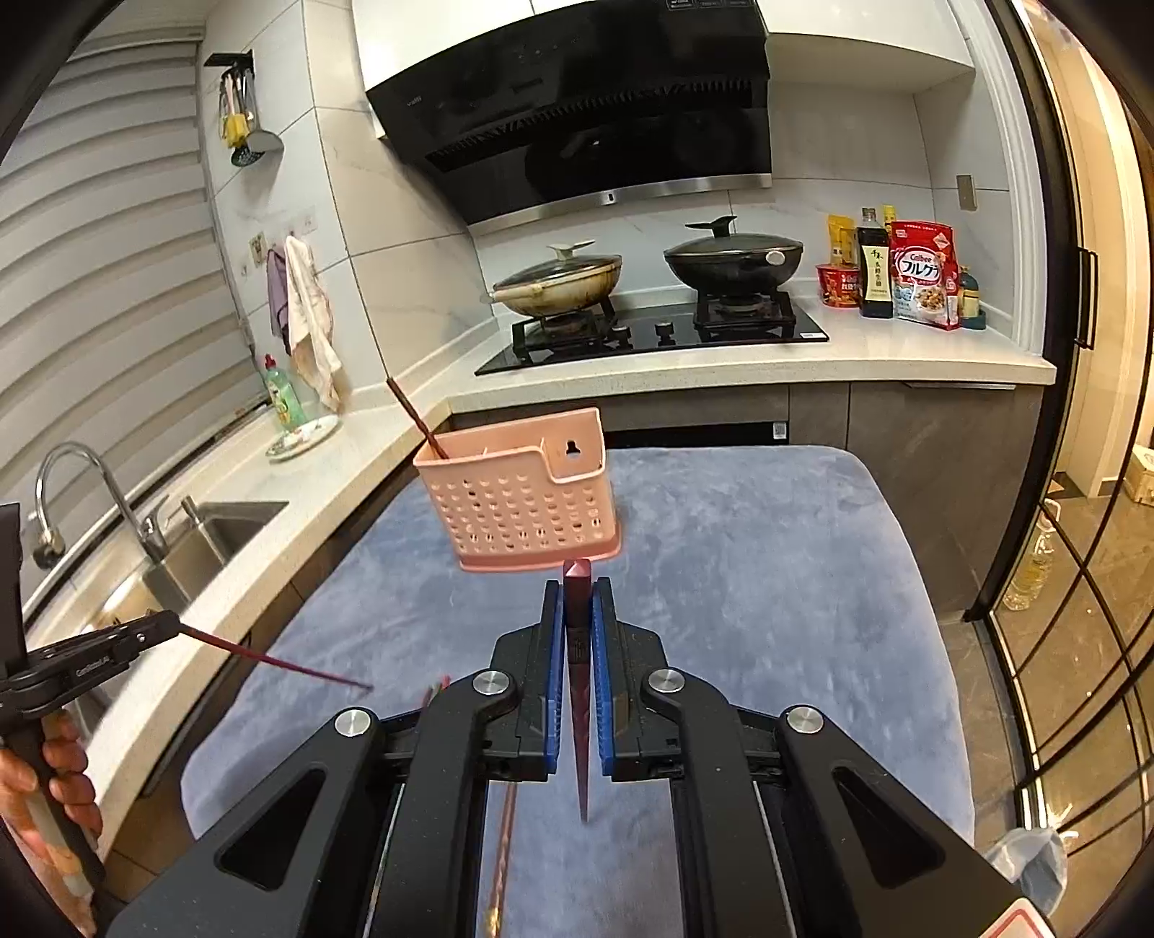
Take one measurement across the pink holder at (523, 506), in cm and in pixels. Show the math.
True size ≈ 16.1 cm
Edge pixels: (504, 423), (531, 570)
Size in the image = sqrt((531 - 504)^2 + (570 - 423)^2) = 149 px
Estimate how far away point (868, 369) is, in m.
0.646
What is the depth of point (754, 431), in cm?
79.1
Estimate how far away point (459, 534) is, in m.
0.470
